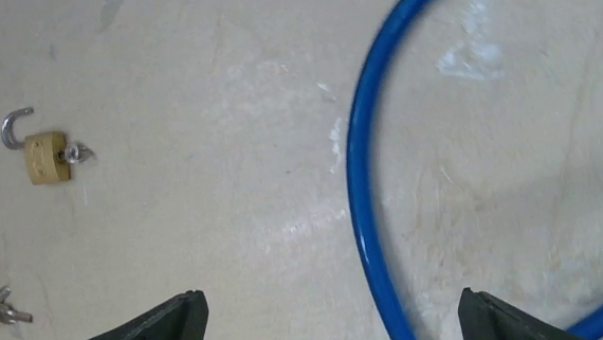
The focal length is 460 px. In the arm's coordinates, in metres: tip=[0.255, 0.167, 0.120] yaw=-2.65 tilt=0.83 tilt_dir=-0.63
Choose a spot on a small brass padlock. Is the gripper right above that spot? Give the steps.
Small brass padlock: pixel (52, 153)
Where the gripper would land: (421, 251)
Gap right in the picture ≈ -0.266 m
Gap up in the picture ≈ 0.058 m
Picture right, in the arm's axes = (cos(yaw), sin(yaw)) = (cos(-2.65), sin(-2.65)) = (-0.882, -0.472)
Picture up, in the arm's axes = (-sin(yaw), cos(yaw)) = (0.472, -0.882)
Move = gap right * picture right + gap up * picture up = -0.266 * (-0.882, -0.472) + 0.058 * (0.472, -0.882) = (0.262, 0.074) m
Goal = tip + move = (0.255, 0.167) + (0.262, 0.074) = (0.517, 0.241) m
Length of the move = sqrt(0.262^2 + 0.074^2) = 0.272 m
Lined up (within 0.02 m)? 0.272 >= 0.02, so no
